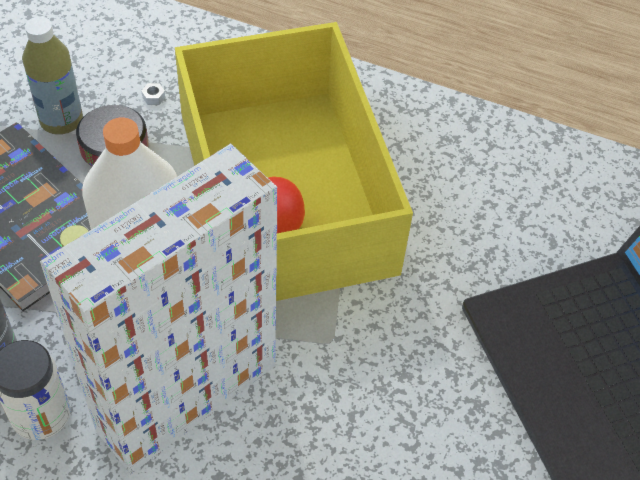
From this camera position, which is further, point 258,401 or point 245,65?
point 245,65

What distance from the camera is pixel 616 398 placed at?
3.526ft

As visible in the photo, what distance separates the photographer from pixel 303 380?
3.564 feet

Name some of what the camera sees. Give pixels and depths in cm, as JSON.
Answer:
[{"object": "book", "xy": [32, 213], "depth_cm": 117.2}, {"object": "bottle", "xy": [51, 78], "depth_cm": 119.1}]

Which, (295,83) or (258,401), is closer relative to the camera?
(258,401)

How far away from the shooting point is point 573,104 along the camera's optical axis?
242.4 centimetres

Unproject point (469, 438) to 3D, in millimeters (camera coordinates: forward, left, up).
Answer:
(1055, -156, -207)

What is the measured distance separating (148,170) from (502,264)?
475 mm

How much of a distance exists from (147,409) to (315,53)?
525 millimetres

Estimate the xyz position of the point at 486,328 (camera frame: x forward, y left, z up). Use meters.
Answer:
(1.119, -0.184, -0.098)

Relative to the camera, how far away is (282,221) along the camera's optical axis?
1.13 meters

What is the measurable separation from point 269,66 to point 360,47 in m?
1.29

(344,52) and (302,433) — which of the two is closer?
(302,433)

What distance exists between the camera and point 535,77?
2.47 m

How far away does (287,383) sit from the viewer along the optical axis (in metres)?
1.08

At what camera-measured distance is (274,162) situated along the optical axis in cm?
125.4

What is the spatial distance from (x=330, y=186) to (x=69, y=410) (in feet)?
1.35

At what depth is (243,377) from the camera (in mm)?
1052
